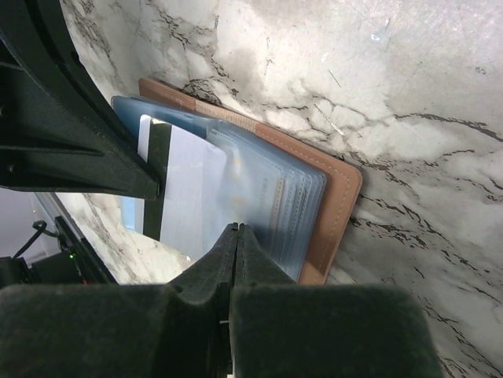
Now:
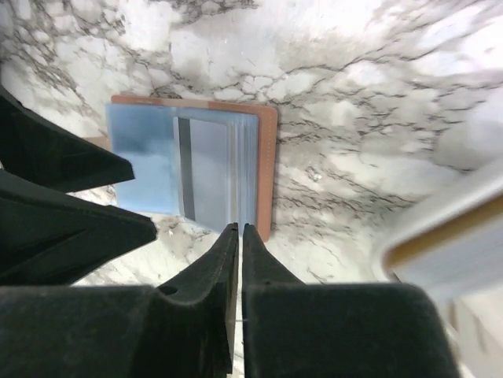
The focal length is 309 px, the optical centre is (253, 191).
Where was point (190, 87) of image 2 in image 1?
[234, 92]
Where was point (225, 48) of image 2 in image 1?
[296, 43]
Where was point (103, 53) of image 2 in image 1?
[137, 14]
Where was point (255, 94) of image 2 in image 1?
[328, 134]
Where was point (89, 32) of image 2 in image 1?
out of view
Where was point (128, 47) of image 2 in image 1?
[165, 11]
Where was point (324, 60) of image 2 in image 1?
[487, 114]
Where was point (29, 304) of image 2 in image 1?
on the gripper
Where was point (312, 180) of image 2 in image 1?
hidden
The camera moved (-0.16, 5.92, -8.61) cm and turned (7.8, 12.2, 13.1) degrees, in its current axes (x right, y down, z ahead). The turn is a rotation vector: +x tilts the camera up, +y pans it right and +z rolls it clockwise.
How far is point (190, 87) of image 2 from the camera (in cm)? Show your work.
Same point in image 1: (234, 92)
Lens distortion: small
With the camera's turn undone = (234, 92) rotated by (-7.8, -12.2, -13.1) degrees = (150, 148)
Shift in y = 148 - 87 = 61 px
Pixels from centre = 148 - 191 = -43 px
Depth = (focal length × move down - pixels from centre × move ahead) / shift = (309 × 5.92 - (-43) × (-8.61)) / 61 = (1829.28 - 370.23) / 61 = 1459.05 / 61 = 23.9 cm
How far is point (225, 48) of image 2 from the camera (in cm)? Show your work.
Same point in image 1: (296, 43)
Lens distortion: small
With the camera's turn undone = (296, 43) rotated by (-7.8, -12.2, -13.1) degrees = (202, 93)
Shift in y = 93 - 48 = 45 px
Pixels from centre = 93 - 191 = -98 px
Depth = (focal length × move down - pixels from centre × move ahead) / shift = (309 × 5.92 - (-98) × (-8.61)) / 45 = (1829.28 - 843.78) / 45 = 985.5 / 45 = 21.9 cm
